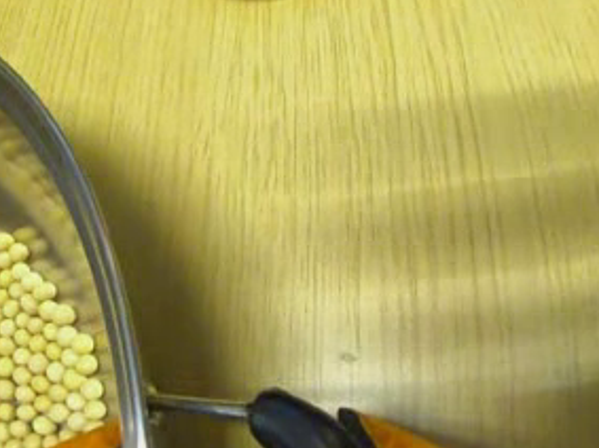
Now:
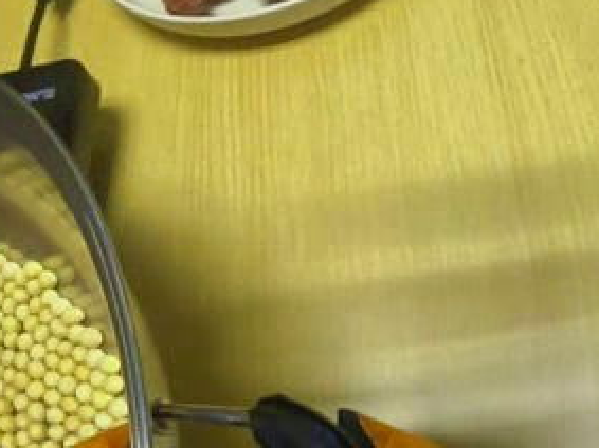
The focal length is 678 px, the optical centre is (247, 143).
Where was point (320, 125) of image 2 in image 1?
out of view
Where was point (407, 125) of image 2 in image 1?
out of view
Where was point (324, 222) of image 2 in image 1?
out of view
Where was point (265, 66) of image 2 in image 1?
out of view
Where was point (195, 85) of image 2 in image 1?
out of view
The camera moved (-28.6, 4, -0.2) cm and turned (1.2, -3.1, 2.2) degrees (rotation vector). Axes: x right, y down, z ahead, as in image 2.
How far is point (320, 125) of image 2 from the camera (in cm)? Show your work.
Match in image 1: out of view, so can't triangulate
Depth by eye ≈ 31.8 cm
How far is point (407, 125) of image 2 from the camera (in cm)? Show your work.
Match in image 1: out of view, so can't triangulate
Depth by eye ≈ 30.3 cm
